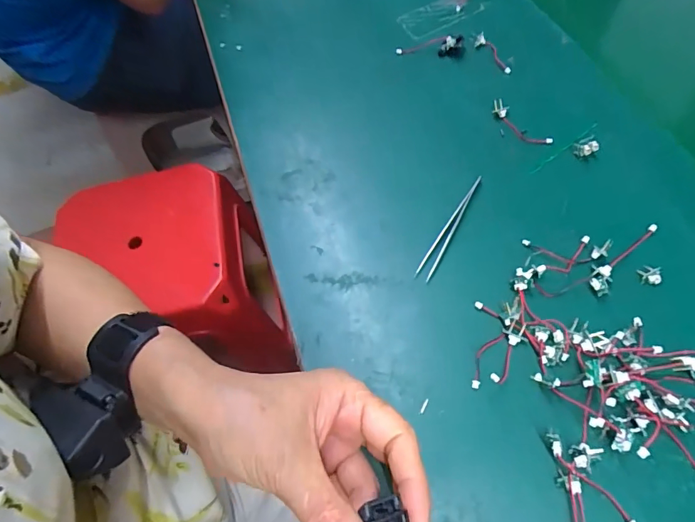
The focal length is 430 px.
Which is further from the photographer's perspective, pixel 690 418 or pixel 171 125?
pixel 171 125

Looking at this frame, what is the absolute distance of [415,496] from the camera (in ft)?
0.668

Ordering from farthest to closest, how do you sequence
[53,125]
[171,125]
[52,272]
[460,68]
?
[53,125] → [171,125] → [460,68] → [52,272]

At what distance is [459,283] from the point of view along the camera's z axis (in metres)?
0.318

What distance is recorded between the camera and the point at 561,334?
28.6 centimetres

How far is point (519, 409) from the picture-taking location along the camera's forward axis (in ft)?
0.887

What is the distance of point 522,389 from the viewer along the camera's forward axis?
0.904ft

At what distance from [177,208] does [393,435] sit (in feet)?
2.126

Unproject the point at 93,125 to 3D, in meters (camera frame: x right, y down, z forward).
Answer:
(-0.996, -0.530, 1.693)

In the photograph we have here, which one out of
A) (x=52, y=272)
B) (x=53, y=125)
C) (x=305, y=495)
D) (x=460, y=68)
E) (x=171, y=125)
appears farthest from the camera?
(x=53, y=125)

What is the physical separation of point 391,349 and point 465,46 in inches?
13.21

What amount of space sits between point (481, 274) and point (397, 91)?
0.247 metres

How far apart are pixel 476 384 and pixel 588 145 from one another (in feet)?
0.736

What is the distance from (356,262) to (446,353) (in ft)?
0.320

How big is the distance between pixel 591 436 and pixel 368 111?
1.172ft

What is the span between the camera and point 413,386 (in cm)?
28.5

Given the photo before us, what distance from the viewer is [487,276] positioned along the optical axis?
0.318m

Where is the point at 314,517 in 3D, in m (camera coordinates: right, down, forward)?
(-0.014, 0.114, 0.191)

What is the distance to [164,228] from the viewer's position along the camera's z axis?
29.10 inches

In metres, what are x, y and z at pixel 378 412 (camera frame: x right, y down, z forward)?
(0.016, 0.079, 0.225)

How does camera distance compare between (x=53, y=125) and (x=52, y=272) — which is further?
(x=53, y=125)

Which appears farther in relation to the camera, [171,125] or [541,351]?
[171,125]

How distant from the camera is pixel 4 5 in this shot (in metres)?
0.743
